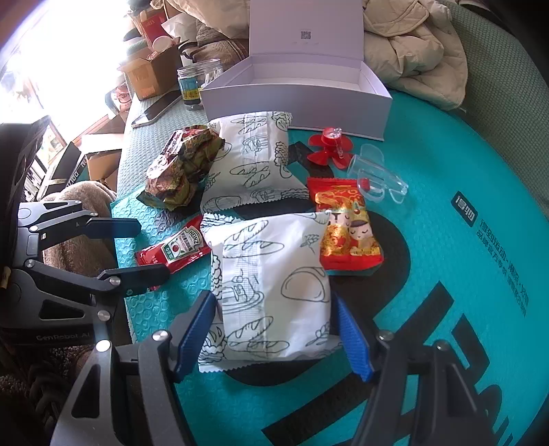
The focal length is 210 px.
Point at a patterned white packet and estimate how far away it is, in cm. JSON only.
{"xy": [269, 279], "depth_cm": 9.9}
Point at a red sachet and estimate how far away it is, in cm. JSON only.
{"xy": [349, 246], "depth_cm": 14.0}
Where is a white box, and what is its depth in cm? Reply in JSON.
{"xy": [304, 67], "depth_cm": 30.8}
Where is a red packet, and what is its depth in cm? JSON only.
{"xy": [185, 246], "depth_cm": 15.3}
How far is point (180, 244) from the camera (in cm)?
15.3
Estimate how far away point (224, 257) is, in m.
0.107
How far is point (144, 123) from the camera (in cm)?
29.1
